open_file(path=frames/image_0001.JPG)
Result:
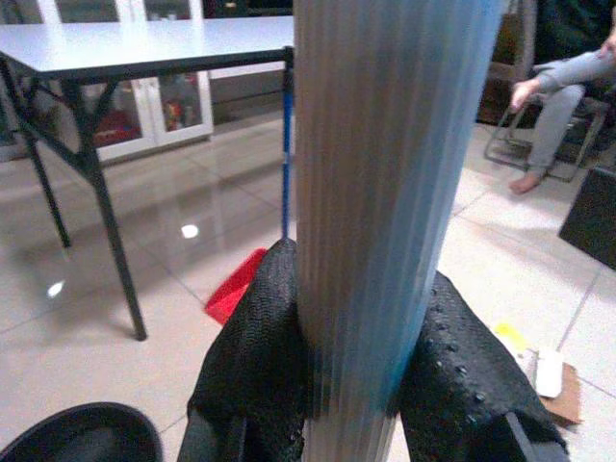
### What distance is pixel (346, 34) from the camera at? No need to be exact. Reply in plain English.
It's about 4cm away.

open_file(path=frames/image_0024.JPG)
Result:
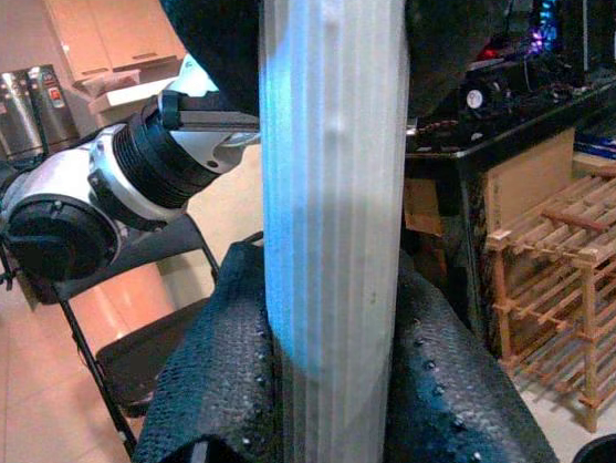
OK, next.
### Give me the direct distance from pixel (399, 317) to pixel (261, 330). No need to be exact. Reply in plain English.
Around 2cm, point to point.

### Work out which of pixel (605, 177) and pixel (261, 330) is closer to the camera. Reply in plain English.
Pixel (261, 330) is closer to the camera.

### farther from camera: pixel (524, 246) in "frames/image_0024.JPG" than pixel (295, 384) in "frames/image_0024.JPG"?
yep

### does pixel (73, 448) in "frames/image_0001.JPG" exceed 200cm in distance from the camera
nope

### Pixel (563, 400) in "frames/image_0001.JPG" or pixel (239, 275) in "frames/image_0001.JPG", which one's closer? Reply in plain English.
Pixel (563, 400) in "frames/image_0001.JPG" sits closer.

